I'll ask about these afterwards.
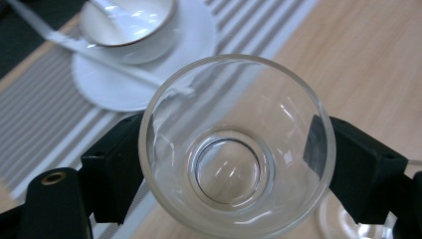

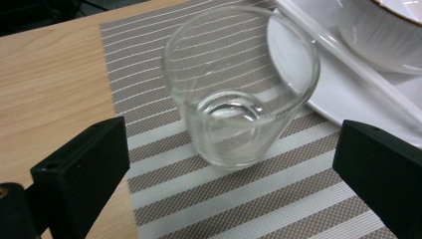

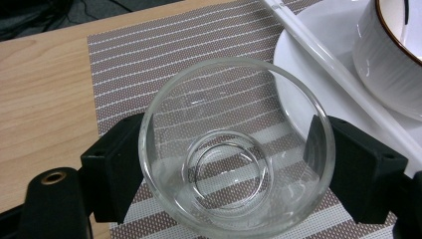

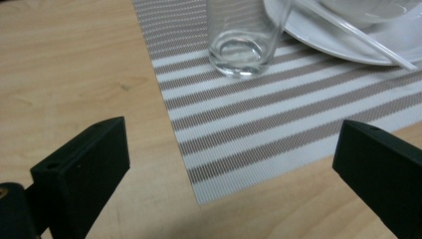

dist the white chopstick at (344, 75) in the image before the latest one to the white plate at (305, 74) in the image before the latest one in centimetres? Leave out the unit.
2.9
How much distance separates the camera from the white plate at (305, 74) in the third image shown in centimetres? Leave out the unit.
18.6
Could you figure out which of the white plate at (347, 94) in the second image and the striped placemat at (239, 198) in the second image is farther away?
white plate
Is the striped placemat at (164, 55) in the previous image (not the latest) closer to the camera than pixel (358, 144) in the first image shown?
No.
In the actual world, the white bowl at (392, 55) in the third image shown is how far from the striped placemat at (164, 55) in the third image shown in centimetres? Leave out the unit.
17.3
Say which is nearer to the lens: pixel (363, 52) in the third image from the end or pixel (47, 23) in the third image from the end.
pixel (363, 52) in the third image from the end
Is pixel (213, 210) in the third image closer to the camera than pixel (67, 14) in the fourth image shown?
Yes.
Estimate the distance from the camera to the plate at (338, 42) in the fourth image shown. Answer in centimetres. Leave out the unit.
23.8
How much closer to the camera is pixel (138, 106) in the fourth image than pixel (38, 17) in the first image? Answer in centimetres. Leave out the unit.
18.5
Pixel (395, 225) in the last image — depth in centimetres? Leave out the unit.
6.8
